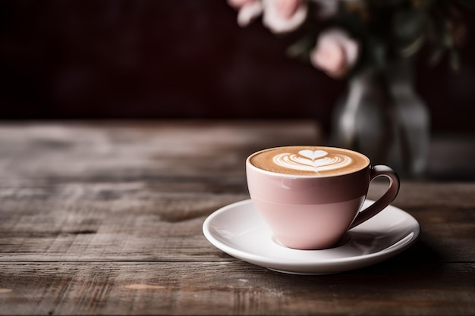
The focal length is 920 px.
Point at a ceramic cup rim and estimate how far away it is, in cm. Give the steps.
Location: (306, 175)
Endpoints: (246, 163), (370, 163)
Apparent size = 370 - 246 = 124 px
Actual size: about 9.3 cm
Depth = focal length * actual size / apparent size = 920 * 9.3 / 124 = 69.0 cm
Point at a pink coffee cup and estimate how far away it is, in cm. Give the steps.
Location: (314, 193)
Endpoints: (249, 192), (397, 192)
Apparent size = 397 - 249 = 148 px
Actual size: about 10.8 cm
Depth = focal length * actual size / apparent size = 920 * 10.8 / 148 = 67.1 cm
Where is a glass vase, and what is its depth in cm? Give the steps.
Location: (385, 119)
Endpoints: (360, 72), (416, 176)
Apparent size = sqrt((416 - 360)^2 + (176 - 72)^2) = 118 px
Actual size: about 14.7 cm
Depth = focal length * actual size / apparent size = 920 * 14.7 / 118 = 114.6 cm
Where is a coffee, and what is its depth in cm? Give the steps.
Location: (309, 161)
Endpoints: (250, 159), (368, 162)
Apparent size = sqrt((368 - 250)^2 + (162 - 159)^2) = 118 px
Actual size: about 8.9 cm
Depth = focal length * actual size / apparent size = 920 * 8.9 / 118 = 69.4 cm
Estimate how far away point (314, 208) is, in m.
0.659
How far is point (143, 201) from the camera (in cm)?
85.7
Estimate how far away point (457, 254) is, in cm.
70.3
